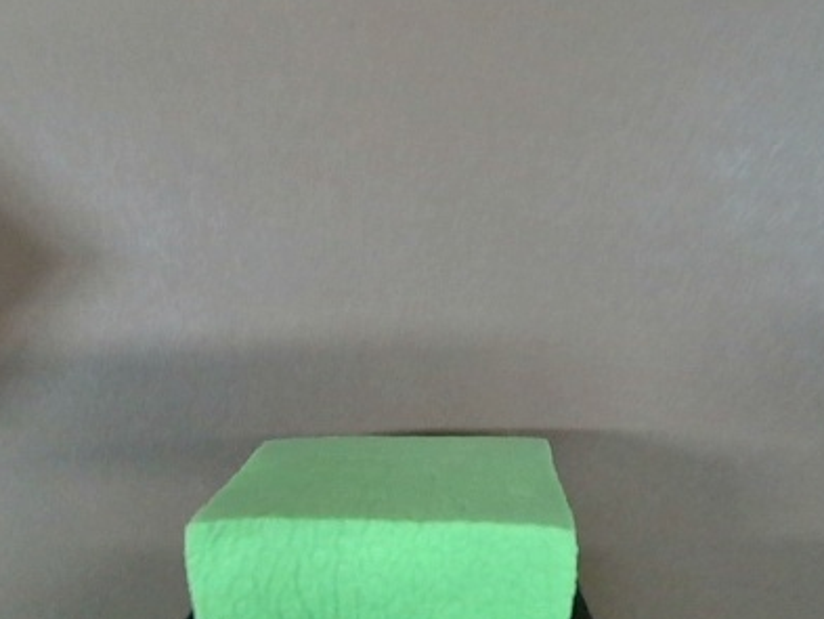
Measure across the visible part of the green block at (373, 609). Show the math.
Real size ≈ 5.4 cm
Edge pixels: (193, 609), (569, 609)
Size in the image = 569 − 193 = 376 px
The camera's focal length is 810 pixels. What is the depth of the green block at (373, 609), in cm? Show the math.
Distance = focal length × real size / size in the image = 810 × 5.4 / 376 = 11.6 cm
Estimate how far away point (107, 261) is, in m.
0.211
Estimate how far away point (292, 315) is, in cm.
20.5
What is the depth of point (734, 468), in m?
0.191
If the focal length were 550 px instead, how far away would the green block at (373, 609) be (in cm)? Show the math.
Distance = focal length × real size / size in the image = 550 × 5.4 / 376 = 7.9 cm
